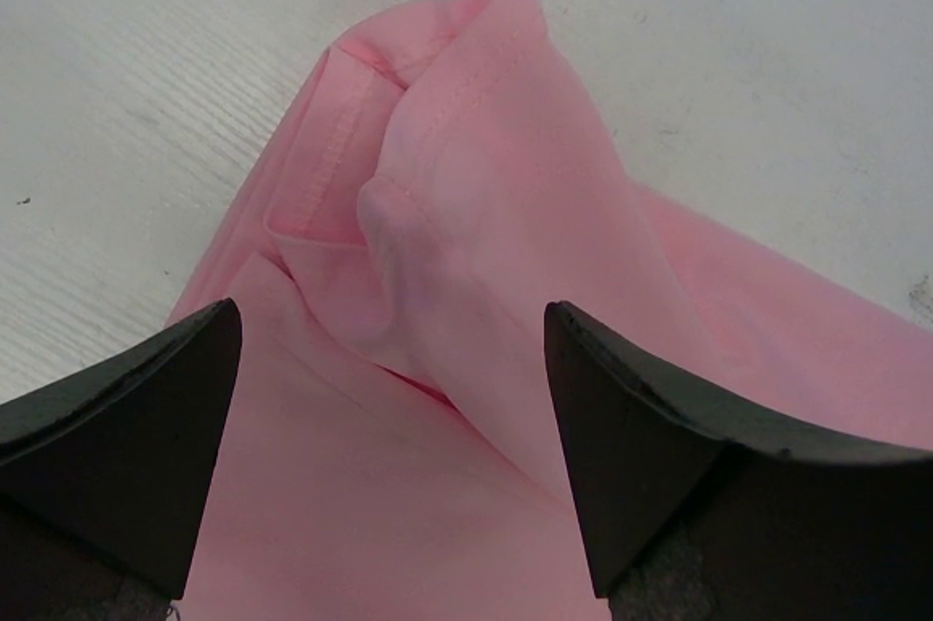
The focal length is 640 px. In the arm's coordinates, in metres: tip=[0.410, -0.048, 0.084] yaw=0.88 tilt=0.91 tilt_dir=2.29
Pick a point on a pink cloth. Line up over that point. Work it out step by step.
Pink cloth: at (438, 192)
Going straight down, the gripper lands at: (364, 294)
Gap right in the picture ≈ 0.023 m
Gap up in the picture ≈ 0.033 m
Picture right, in the arm's axes = (cos(yaw), sin(yaw)) = (cos(0.88), sin(0.88)) = (0.637, 0.771)
Picture up, in the arm's axes = (-sin(yaw), cos(yaw)) = (-0.771, 0.637)
Move = gap right × picture right + gap up × picture up = 0.023 × (0.637, 0.771) + 0.033 × (-0.771, 0.637) = (-0.011, 0.039) m
Target = tip + move = (0.410, -0.048) + (-0.011, 0.039) = (0.399, -0.009) m
Length of the move = √((-0.011)² + 0.039²) = 0.041 m
Lined up before the move (within 0.02 m)? 0.041 ≥ 0.02, so no
